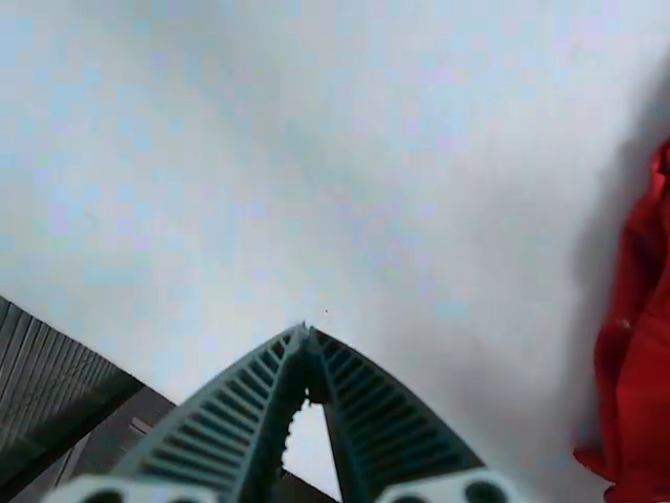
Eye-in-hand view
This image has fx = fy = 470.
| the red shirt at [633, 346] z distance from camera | 8.0 inches |
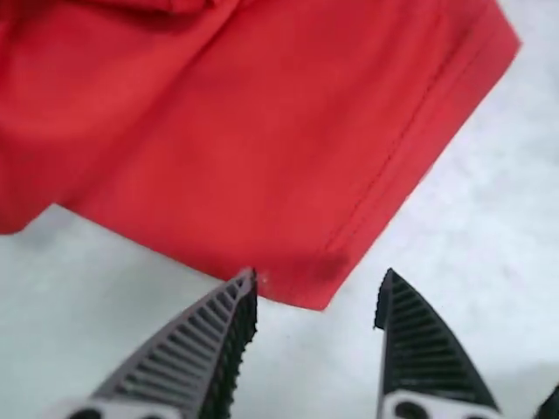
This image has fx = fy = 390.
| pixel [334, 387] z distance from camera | 6.9 inches |
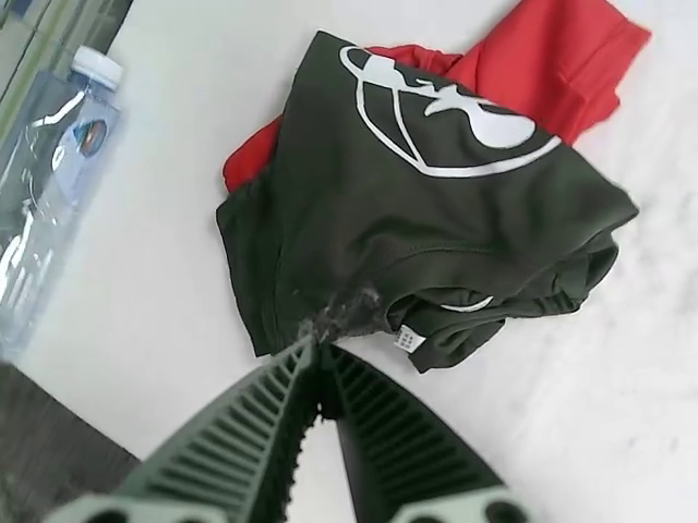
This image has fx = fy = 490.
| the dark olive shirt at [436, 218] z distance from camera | 10.4 inches |
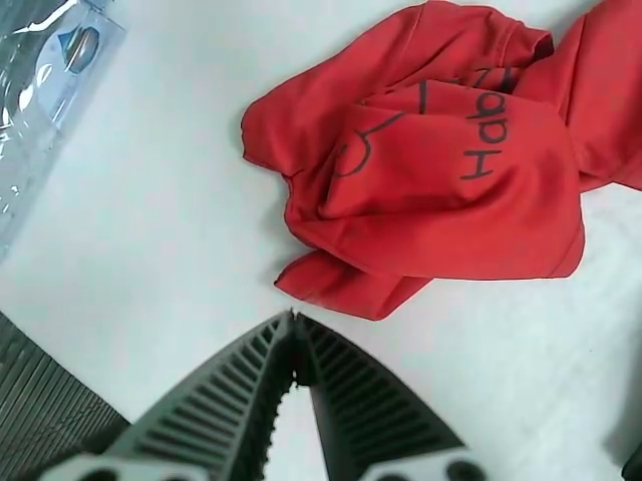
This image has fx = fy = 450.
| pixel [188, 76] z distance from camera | 11.5 inches |
